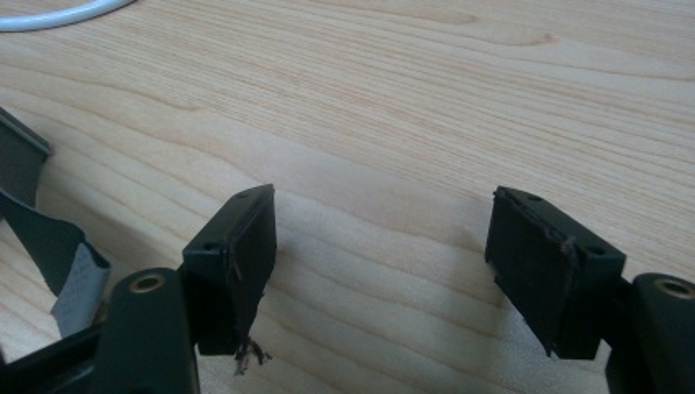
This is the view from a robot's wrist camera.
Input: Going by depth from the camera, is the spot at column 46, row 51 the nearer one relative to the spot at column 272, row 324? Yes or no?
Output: No
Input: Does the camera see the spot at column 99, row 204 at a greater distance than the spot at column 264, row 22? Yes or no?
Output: No
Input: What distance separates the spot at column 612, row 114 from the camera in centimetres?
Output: 13.4 centimeters
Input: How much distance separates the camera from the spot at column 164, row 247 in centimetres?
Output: 10.9 centimeters
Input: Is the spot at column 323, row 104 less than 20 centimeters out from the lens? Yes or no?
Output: Yes
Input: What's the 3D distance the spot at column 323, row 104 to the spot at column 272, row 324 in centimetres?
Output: 8.1 centimeters
